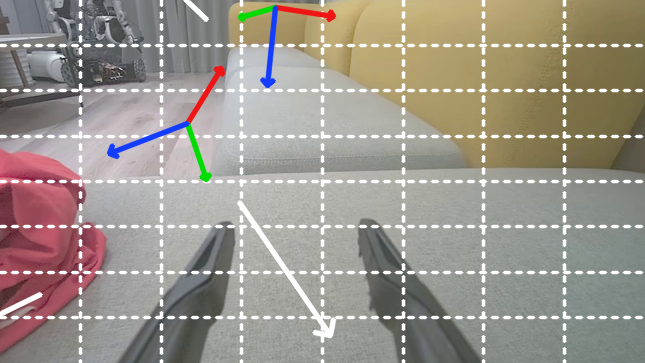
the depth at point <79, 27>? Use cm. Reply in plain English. From the viewpoint of this photo, point <79, 27> is 274.7 cm away.
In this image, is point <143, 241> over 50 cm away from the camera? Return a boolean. False
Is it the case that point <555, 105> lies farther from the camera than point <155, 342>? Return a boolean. True
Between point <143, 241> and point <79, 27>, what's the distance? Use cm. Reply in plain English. The segment joining point <143, 241> and point <79, 27> has a length of 354.0 cm.
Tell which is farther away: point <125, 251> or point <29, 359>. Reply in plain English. In this photo, of point <125, 251> and point <29, 359>, the more distant one is point <125, 251>.
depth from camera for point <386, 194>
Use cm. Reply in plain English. The distance between the lens and point <386, 194> is 41.1 cm.
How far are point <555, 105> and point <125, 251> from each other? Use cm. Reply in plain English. Straight-line distance, point <555, 105> to point <125, 251>: 75.5 cm.
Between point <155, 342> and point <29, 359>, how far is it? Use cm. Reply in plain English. From point <29, 359> to point <155, 342> it is 22.2 cm.
